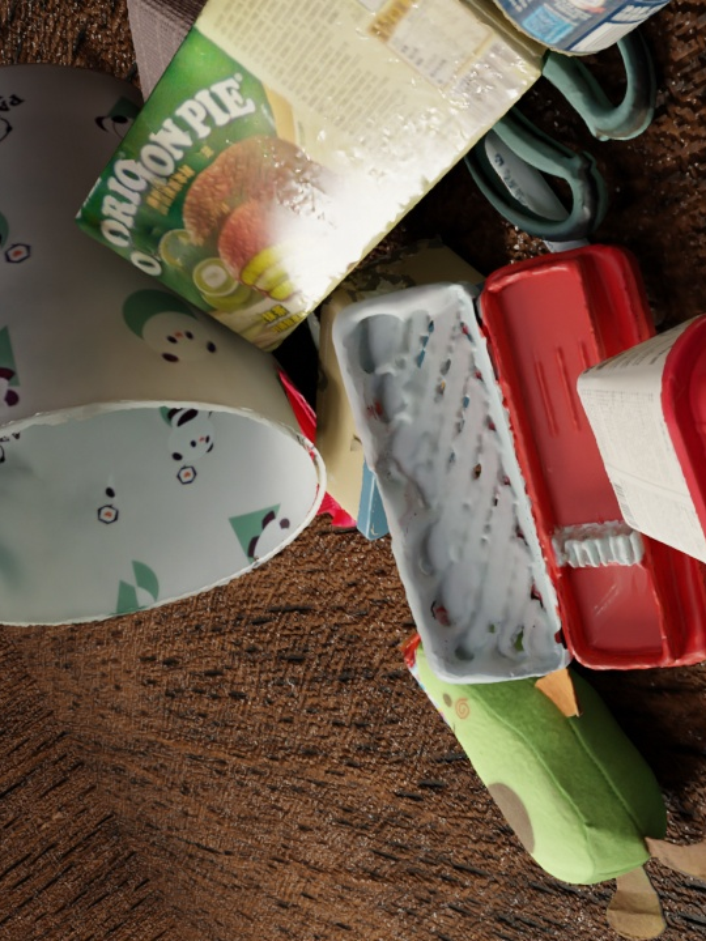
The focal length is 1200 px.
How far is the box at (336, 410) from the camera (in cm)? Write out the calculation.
Opposite edges: (441, 245), (335, 525)
Real size ≈ 17.0 cm
Apparent size = √((441 - 335)² + (525 - 245)²) = 299 px
Depth = focal length × real size / apparent size = 1200 × 17.0 / 299 = 68.2 cm
